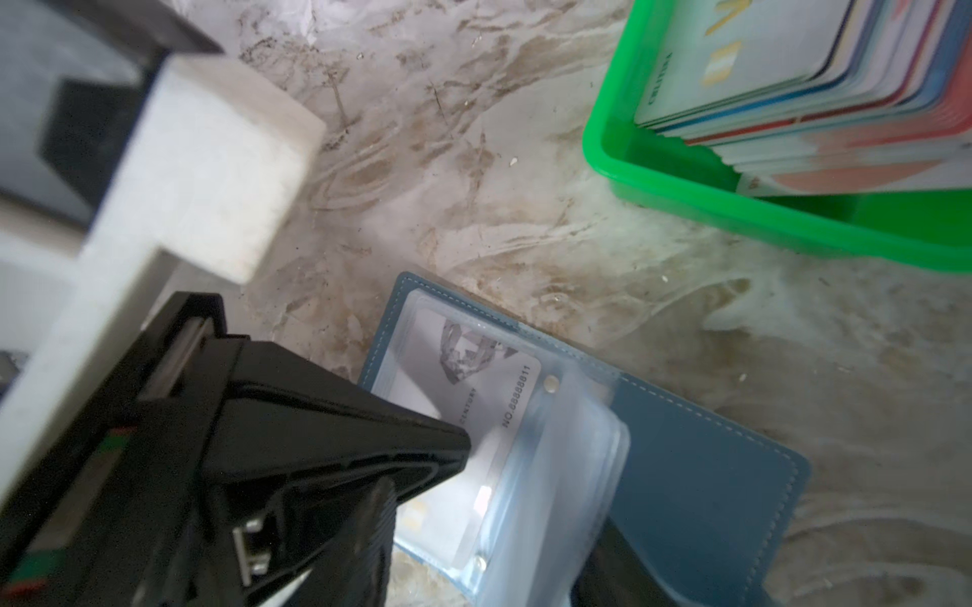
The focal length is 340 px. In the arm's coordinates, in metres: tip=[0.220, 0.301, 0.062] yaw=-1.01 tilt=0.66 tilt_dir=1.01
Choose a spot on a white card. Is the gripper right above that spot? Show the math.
White card: at (463, 380)
Going straight down, the gripper lands at: (517, 450)
Offset right in the picture ~ -0.023 m
Offset up in the picture ~ 0.025 m
Picture right, in the arm's axes = (cos(yaw), sin(yaw)) = (cos(-1.01), sin(-1.01)) = (0.532, -0.847)
Picture up, in the arm's axes = (-sin(yaw), cos(yaw)) = (0.847, 0.532)
Move = offset right * picture right + offset up * picture up = -0.023 * (0.532, -0.847) + 0.025 * (0.847, 0.532) = (0.009, 0.033) m
New position = tip + move = (0.220, 0.301) + (0.009, 0.033) = (0.229, 0.334) m
Distance to move = sqrt(0.009**2 + 0.033**2) = 0.034 m
Lined up (within 0.02 m)? 0.034 >= 0.02, so no
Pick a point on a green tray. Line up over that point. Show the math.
Green tray: at (828, 226)
Going straight down, the gripper lands at: (517, 450)
Offset right in the picture ~ 0.086 m
Offset up in the picture ~ 0.066 m
Picture right, in the arm's axes = (cos(yaw), sin(yaw)) = (cos(-1.01), sin(-1.01)) = (0.532, -0.847)
Picture up, in the arm's axes = (-sin(yaw), cos(yaw)) = (0.847, 0.532)
Move = offset right * picture right + offset up * picture up = 0.086 * (0.532, -0.847) + 0.066 * (0.847, 0.532) = (0.102, -0.038) m
New position = tip + move = (0.220, 0.301) + (0.102, -0.038) = (0.322, 0.263) m
Distance to move = sqrt(0.102**2 + (-0.038)**2) = 0.109 m
Lined up before the move (within 0.02 m)? 0.109 >= 0.02, so no
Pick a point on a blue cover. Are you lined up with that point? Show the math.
Blue cover: at (710, 487)
Going straight down, the gripper lands at: (517, 450)
Offset right in the picture ~ 0.067 m
Offset up in the picture ~ -0.006 m
Picture right, in the arm's axes = (cos(yaw), sin(yaw)) = (cos(-1.01), sin(-1.01)) = (0.532, -0.847)
Picture up, in the arm's axes = (-sin(yaw), cos(yaw)) = (0.847, 0.532)
Move = offset right * picture right + offset up * picture up = 0.067 * (0.532, -0.847) + (-0.006) * (0.847, 0.532) = (0.031, -0.060) m
New position = tip + move = (0.220, 0.301) + (0.031, -0.060) = (0.251, 0.241) m
Distance to move = sqrt(0.031**2 + (-0.060)**2) = 0.068 m
Lined up (within 0.02 m)? 0.068 >= 0.02, so no
